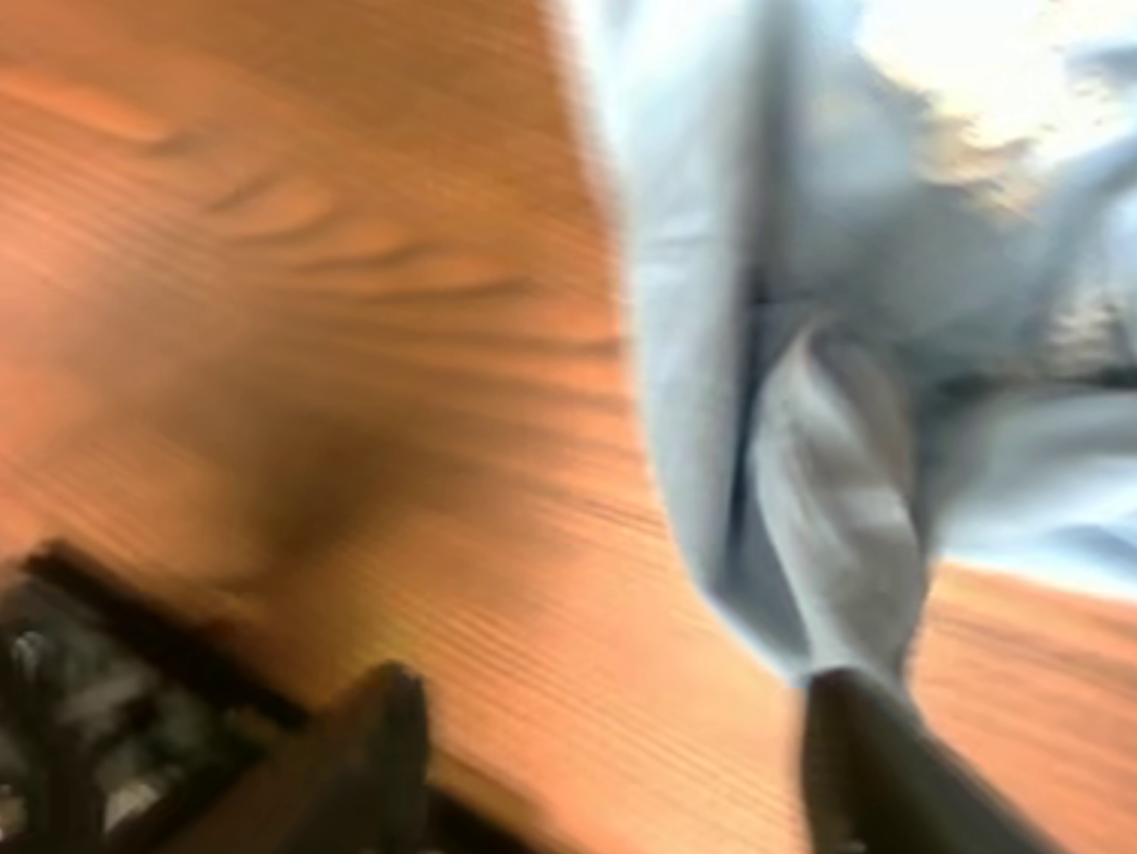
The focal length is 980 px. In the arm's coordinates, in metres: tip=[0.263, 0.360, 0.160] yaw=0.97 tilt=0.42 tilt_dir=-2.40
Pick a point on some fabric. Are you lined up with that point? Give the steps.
Fabric: pixel (1084, 109)
Spot straight below the gripper: (884, 299)
Offset right in the picture ≈ 0.038 m
Offset up in the picture ≈ 0.048 m
Picture right, in the arm's axes = (cos(yaw), sin(yaw)) = (cos(0.97), sin(0.97)) = (0.565, 0.825)
Picture up, in the arm's axes = (-sin(yaw), cos(yaw)) = (-0.825, 0.565)
Move = offset right × picture right + offset up × picture up = 0.038 × (0.565, 0.825) + 0.048 × (-0.825, 0.565) = (-0.018, 0.058) m
Goal = tip + move = (0.263, 0.360) + (-0.018, 0.058) = (0.245, 0.418) m
Length of the move = √((-0.018)² + 0.058²) = 0.061 m
Lined up (within 0.02 m)? 0.061 ≥ 0.02, so no
